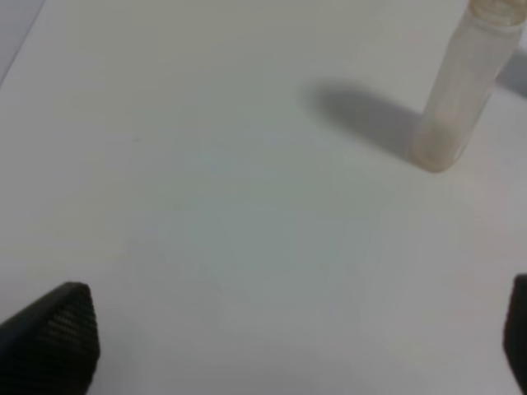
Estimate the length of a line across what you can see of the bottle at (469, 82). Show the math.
True span ≈ 3.9 cm
Opposite edges: (440, 68), (491, 92)
Apparent span = √((491 − 440)² + (92 − 68)²) = 56 px
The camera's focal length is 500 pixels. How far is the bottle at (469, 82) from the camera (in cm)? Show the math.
Depth = focal length × true span ÷ apparent span = 500 × 3.9 ÷ 56 = 34.8 cm
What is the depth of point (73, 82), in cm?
46.1
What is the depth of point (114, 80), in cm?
46.3
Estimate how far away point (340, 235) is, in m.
0.356
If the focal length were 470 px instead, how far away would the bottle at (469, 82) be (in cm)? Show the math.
Depth = focal length × true span ÷ apparent span = 470 × 3.9 ÷ 56 = 32.7 cm
